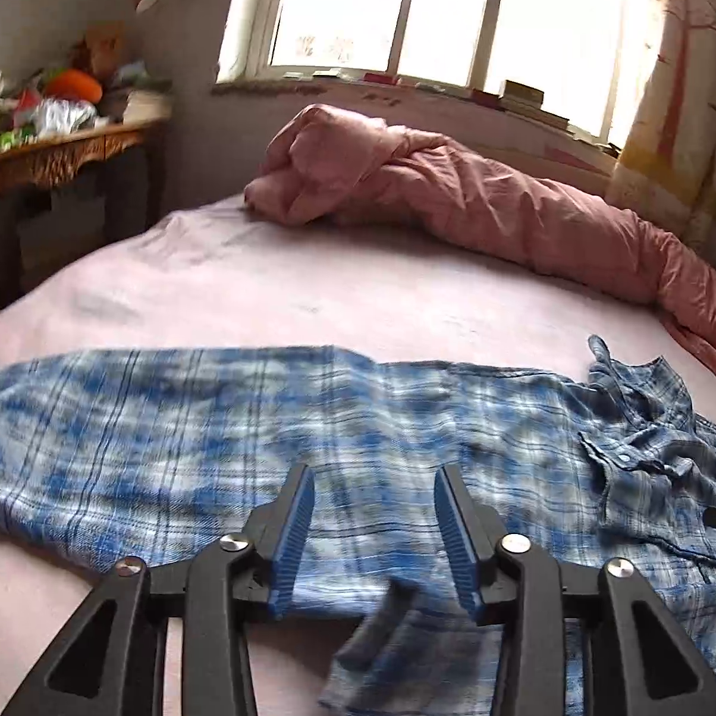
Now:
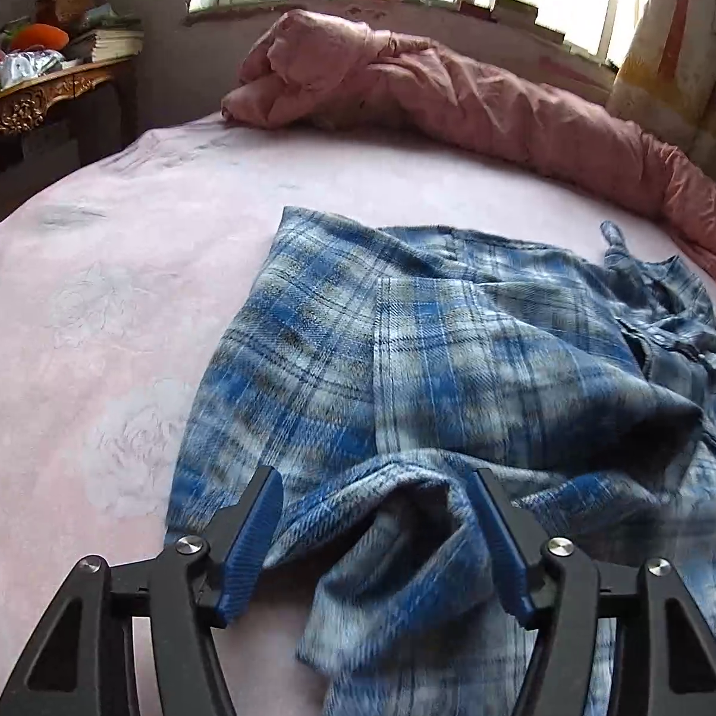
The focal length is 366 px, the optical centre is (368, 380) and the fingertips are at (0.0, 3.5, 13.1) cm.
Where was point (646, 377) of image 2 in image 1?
[605, 498]
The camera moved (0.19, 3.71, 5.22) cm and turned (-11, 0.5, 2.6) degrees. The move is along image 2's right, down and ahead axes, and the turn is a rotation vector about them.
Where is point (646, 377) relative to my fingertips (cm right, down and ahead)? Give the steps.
Match in image 1: (605, 498)
Lens distortion: too large to triangulate
Depth ≈ 18.3 cm
Right of the camera ≈ 17.7 cm
Down from the camera ≈ -0.2 cm
From the fingertips = (right, down, depth) - fingertips = (17.7, -0.2, 18.3) - (0.0, 3.5, 13.1) = (17.7, -3.7, 5.2) cm
Between the fingers? no
